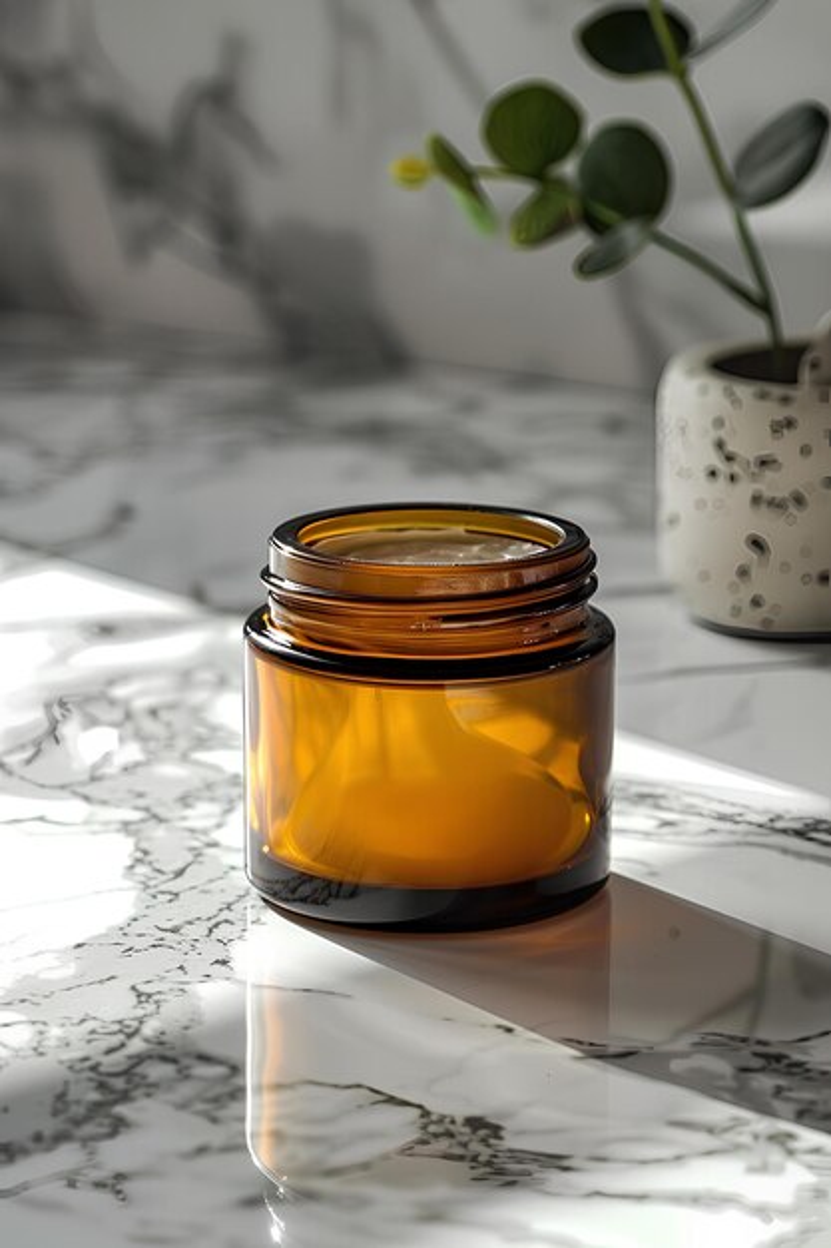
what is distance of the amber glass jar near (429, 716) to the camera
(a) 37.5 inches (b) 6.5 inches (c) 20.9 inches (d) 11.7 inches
c
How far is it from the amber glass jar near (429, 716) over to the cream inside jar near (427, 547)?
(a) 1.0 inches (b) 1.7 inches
b
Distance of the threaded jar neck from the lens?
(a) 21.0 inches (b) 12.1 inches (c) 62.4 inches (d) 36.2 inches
a
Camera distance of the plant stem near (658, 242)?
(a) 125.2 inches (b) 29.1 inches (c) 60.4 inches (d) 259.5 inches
b
